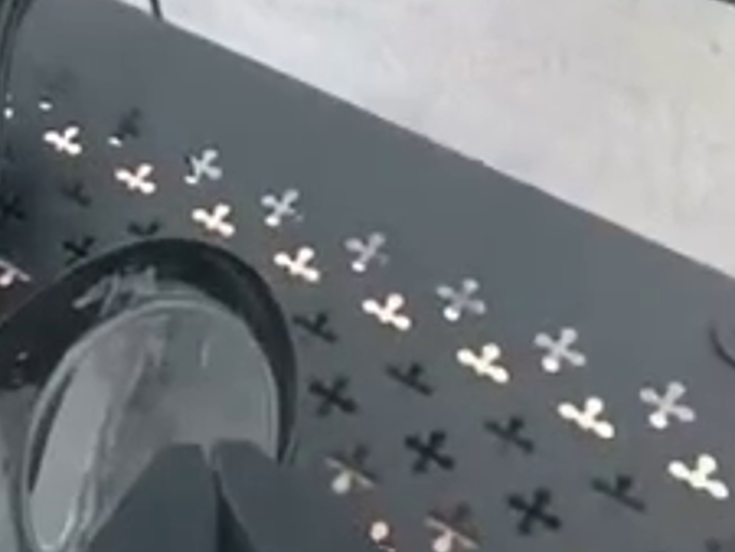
Operator: The spot at x=485, y=80 is how far from the camera?
Robot: 138.4 centimeters
Operator: What is the distance between the camera and the spot at x=83, y=249?
Robot: 17.1 centimeters
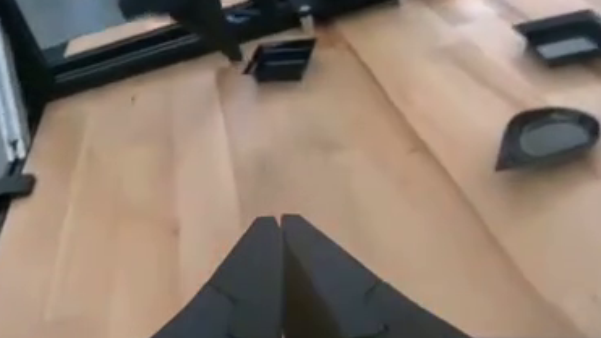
Operator: The spot at x=537, y=117 is how far from the camera?
Robot: 37.0 centimeters
Operator: What is the distance between the camera and the spot at x=2, y=28?
Robot: 49.3 centimeters
